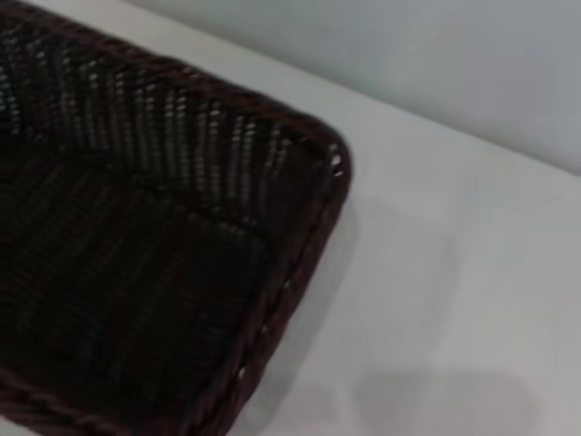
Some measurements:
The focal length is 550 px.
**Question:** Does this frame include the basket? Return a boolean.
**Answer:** True

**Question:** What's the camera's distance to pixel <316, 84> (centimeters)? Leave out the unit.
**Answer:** 49.2

